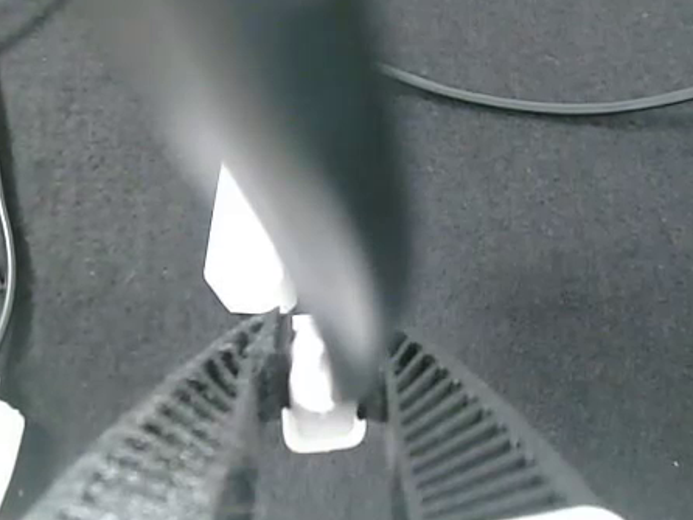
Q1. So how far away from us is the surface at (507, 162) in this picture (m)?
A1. The depth is 0.209 meters.

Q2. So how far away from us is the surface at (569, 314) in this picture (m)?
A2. The depth is 0.196 meters.

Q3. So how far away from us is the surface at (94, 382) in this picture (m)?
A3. The depth is 0.206 meters.

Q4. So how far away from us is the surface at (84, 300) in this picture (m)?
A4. The depth is 0.213 meters.

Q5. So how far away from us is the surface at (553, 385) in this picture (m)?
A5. The depth is 0.192 meters.

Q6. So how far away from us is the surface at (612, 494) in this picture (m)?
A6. The depth is 0.184 meters.

